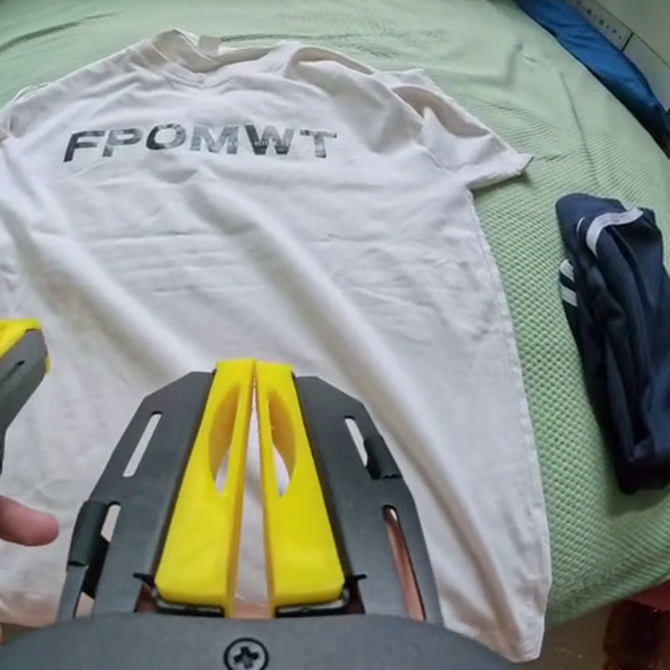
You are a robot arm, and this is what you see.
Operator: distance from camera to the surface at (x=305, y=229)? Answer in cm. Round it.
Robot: Approximately 32 cm
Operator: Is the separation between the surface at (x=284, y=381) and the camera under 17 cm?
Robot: Yes
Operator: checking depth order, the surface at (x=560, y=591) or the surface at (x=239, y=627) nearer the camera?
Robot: The surface at (x=239, y=627)
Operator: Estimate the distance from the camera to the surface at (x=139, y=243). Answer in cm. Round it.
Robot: Approximately 28 cm
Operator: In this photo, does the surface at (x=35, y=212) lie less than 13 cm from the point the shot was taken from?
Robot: No
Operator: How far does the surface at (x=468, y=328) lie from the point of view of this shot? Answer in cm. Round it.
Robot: Approximately 31 cm
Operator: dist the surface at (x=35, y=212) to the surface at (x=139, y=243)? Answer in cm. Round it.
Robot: Approximately 12 cm
